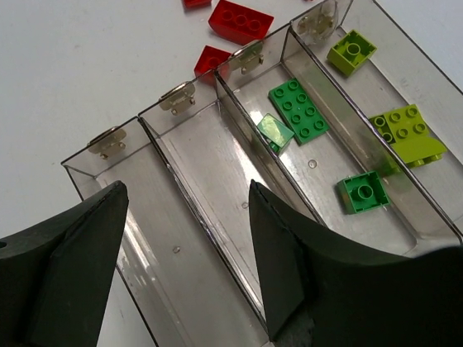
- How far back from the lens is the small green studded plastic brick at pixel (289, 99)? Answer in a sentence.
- Measured from the camera, the small green studded plastic brick at pixel (289, 99) is 32.7 cm away.
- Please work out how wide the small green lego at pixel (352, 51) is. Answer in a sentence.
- Edge to edge, the small green lego at pixel (352, 51) spans 3.8 cm.
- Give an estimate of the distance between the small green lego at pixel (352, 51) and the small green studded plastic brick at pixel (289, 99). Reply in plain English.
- Straight-line distance, the small green lego at pixel (352, 51) to the small green studded plastic brick at pixel (289, 99): 8.3 cm.
